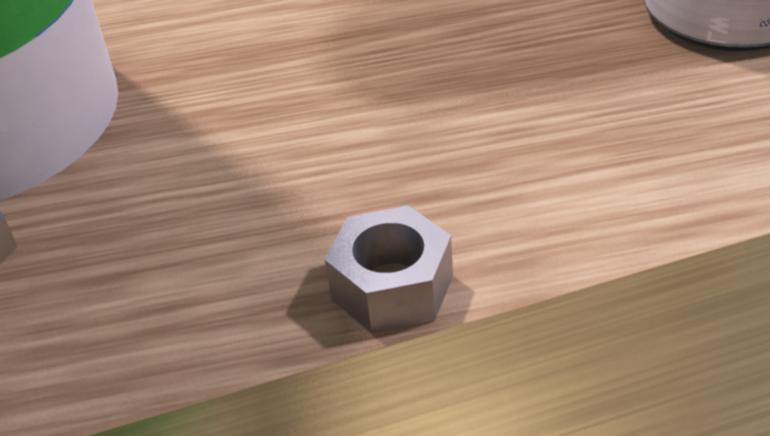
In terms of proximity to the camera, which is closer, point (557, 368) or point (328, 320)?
point (557, 368)

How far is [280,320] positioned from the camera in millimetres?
243

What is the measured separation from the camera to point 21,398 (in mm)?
232

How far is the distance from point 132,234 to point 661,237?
0.133 metres

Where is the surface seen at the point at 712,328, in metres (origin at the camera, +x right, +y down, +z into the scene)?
(0.068, 0.023, 0.215)

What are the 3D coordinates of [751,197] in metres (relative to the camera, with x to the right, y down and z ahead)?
(0.092, -0.005, 0.261)

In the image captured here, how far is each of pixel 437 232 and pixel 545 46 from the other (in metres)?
0.102

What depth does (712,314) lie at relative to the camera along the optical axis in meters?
0.218

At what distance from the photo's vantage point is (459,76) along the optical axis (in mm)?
310

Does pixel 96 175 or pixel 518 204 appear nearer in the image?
pixel 518 204

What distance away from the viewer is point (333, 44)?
328mm

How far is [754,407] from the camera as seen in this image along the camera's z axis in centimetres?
20.0

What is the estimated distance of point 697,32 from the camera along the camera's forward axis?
304 millimetres

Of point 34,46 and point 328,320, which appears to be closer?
point 328,320

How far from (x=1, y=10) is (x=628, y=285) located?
0.539 ft

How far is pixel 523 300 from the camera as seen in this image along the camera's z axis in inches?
9.51

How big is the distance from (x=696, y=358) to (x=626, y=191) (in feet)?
0.218
